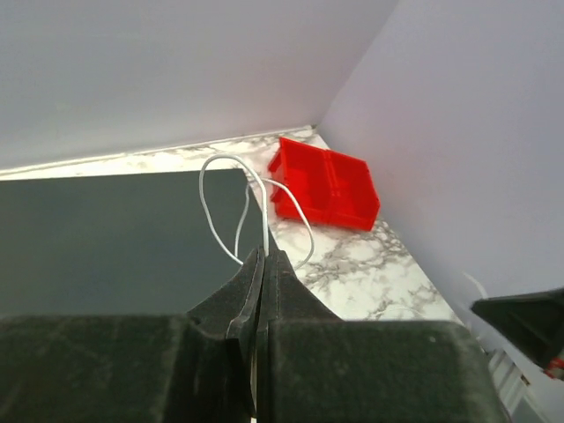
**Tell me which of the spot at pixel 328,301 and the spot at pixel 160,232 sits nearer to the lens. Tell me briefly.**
Going with the spot at pixel 160,232.

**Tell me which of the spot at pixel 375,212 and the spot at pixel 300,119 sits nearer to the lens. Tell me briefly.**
Going with the spot at pixel 375,212.

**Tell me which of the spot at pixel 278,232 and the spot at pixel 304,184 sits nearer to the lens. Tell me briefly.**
Going with the spot at pixel 278,232.

